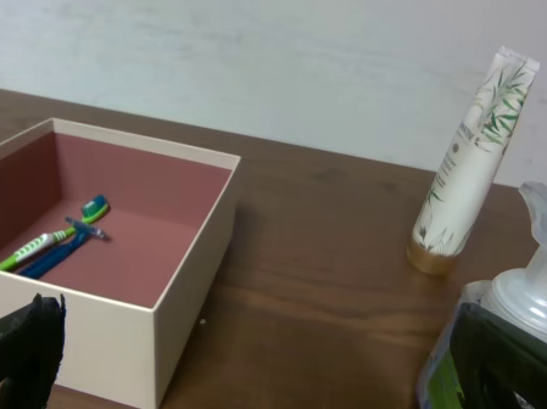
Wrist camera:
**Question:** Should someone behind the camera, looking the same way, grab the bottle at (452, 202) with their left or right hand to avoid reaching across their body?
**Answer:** right

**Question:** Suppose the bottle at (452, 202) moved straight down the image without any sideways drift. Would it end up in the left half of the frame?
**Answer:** no

